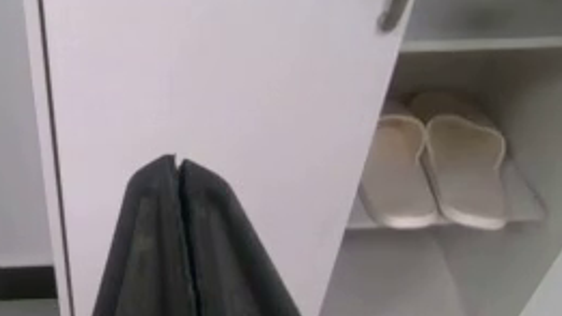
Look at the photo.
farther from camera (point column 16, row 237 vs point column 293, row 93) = point column 16, row 237
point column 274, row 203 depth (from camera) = 61.4 cm
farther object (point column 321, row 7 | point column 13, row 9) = point column 13, row 9
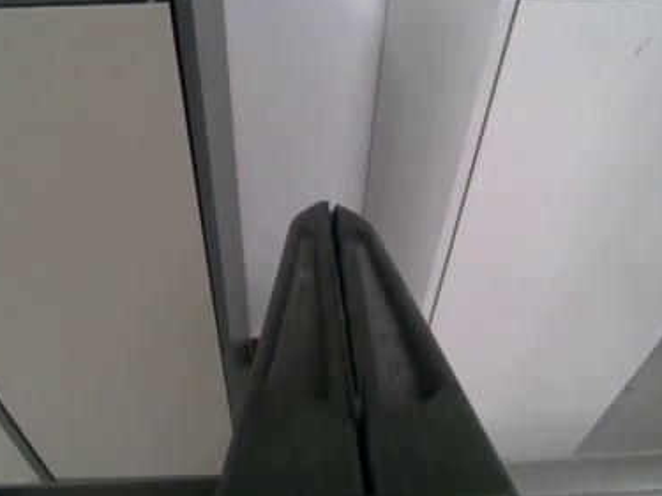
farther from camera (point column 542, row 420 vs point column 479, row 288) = point column 542, row 420
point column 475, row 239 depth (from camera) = 47.9 cm
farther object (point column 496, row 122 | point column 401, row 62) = point column 401, row 62
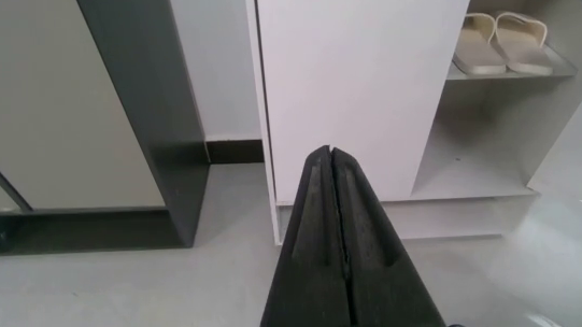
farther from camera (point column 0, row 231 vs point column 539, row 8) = point column 0, row 231
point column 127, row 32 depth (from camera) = 50.9 cm
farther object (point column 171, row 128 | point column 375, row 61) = point column 171, row 128
